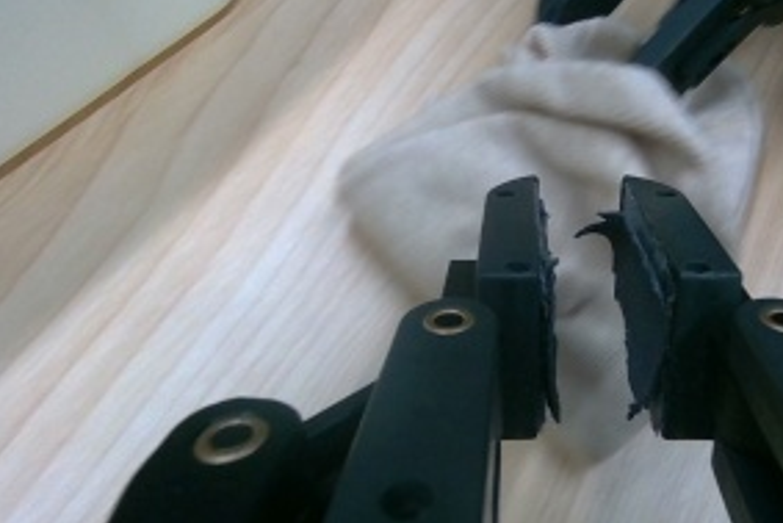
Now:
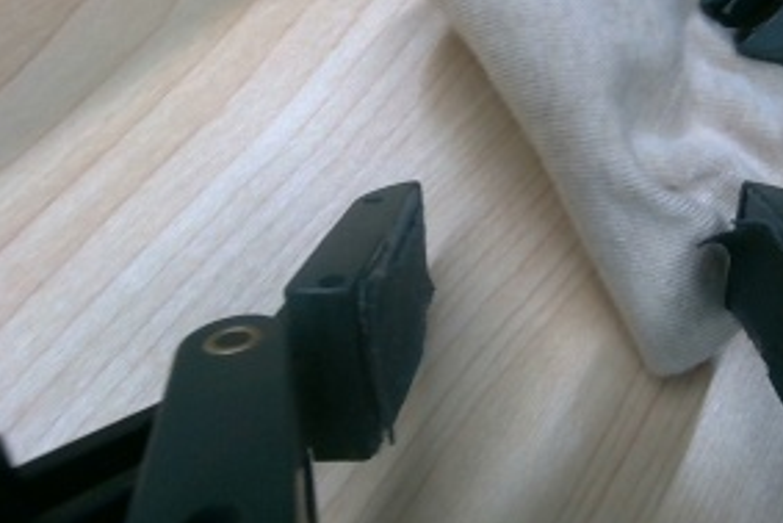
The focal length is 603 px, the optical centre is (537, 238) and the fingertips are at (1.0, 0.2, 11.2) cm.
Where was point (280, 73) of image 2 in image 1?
[252, 232]
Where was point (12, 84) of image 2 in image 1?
[30, 270]
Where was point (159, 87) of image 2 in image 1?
[152, 257]
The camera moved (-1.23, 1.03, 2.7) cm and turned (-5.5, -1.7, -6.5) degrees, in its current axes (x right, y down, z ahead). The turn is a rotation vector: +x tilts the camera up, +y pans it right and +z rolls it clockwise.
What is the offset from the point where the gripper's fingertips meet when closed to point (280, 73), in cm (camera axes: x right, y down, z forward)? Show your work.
Match in image 1: (252, 232)
Lens distortion: small
Without the rotation = (252, 232) rotated by (5.5, 1.7, 6.5) degrees = (277, 143)
Disparity in y = 143 - 73 = 70 px
Pixels from centre = 143 - 238 = -95 px
Depth = (focal length * move down - pixels from centre * move ahead) / disparity = (603 * 1.03 - (-95) * 2.7) / 70 = (621.09 - (-256.5)) / 70 = 877.59 / 70 = 12.5 cm
Right of the camera = (x - centre x) * depth / focal length = (280 - 537) * 12.5 / 603 = -5.3 cm
Down from the camera = (y - centre y) * depth / focal length = (73 - 238) * 12.5 / 603 = -3.4 cm
From the fingertips = (right, down, depth) - fingertips = (-5.3, -3.4, 12.5) - (1.0, 0.2, 11.2) = (-6.3, -3.6, 1.3) cm
Would the fingertips close on that exact spot? no
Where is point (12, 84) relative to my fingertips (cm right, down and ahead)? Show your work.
Match in image 1: (30, 270)
Lens distortion: small
Without the rotation = (30, 270) rotated by (5.5, 1.7, 6.5) degrees = (61, 157)
Disparity in y = 157 - 84 = 73 px
Pixels from centre = 157 - 238 = -81 px
Depth = (focal length * move down - pixels from centre * move ahead) / disparity = (603 * 1.03 - (-81) * 2.7) / 73 = (621.09 - (-218.7)) / 73 = 839.79 / 73 = 11.5 cm
Right of the camera = (x - centre x) * depth / focal length = (12 - 537) * 11.5 / 603 = -10.0 cm
Down from the camera = (y - centre y) * depth / focal length = (84 - 238) * 11.5 / 603 = -2.9 cm
From the fingertips = (right, down, depth) - fingertips = (-10.0, -2.9, 11.5) - (1.0, 0.2, 11.2) = (-11.0, -3.1, 0.3) cm
Would the fingertips close on that exact spot? no
